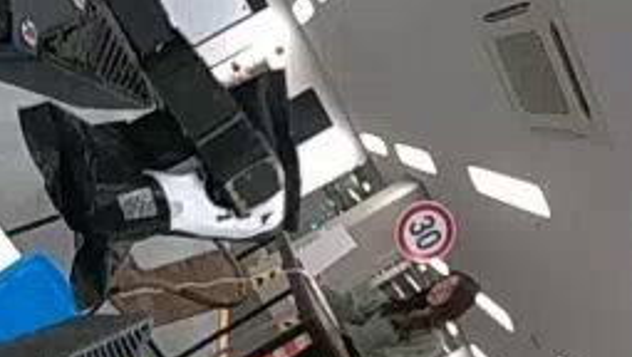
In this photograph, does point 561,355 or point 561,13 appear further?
point 561,355

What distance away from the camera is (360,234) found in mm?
5817

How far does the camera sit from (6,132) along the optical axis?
2662 mm

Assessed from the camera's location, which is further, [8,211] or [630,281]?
[630,281]

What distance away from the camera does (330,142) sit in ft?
23.30

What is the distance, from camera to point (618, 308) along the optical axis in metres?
3.58

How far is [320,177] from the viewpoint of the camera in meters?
7.08

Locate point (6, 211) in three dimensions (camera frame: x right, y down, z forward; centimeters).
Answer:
(-128.8, 14.1, 225.3)

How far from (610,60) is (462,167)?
2309 millimetres

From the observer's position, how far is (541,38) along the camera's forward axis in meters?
2.95

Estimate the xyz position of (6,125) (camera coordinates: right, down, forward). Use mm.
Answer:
(-1535, -262, 2708)

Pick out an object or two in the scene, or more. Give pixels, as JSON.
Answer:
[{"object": "black packet", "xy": [112, 194]}]

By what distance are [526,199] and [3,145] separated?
11.085 ft

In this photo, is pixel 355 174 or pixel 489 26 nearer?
pixel 489 26

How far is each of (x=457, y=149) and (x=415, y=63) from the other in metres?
0.84

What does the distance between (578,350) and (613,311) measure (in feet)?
3.14

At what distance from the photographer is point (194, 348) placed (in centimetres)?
294.1

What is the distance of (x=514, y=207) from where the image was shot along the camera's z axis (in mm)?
4264
